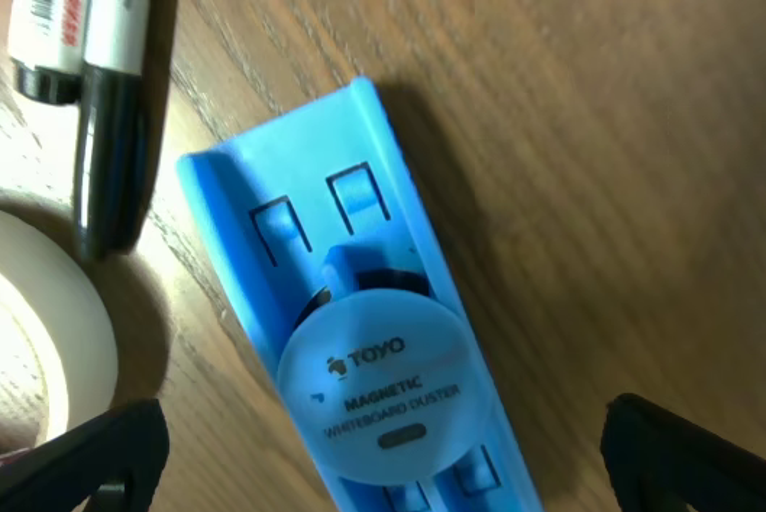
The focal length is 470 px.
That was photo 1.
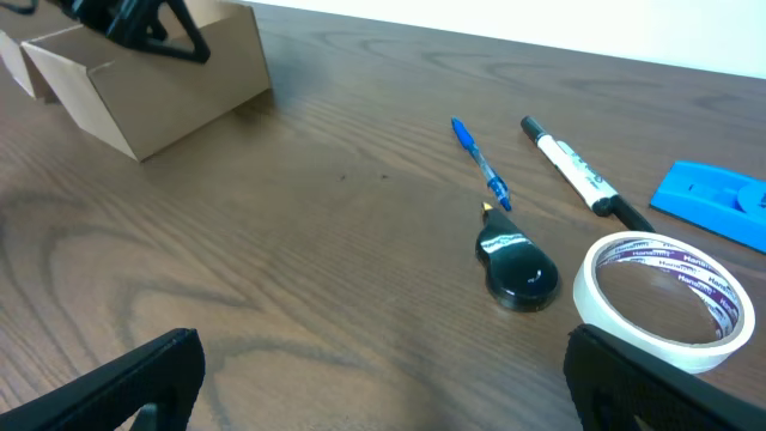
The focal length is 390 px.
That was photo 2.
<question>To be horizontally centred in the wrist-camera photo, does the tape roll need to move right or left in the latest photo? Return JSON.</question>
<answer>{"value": "left"}</answer>
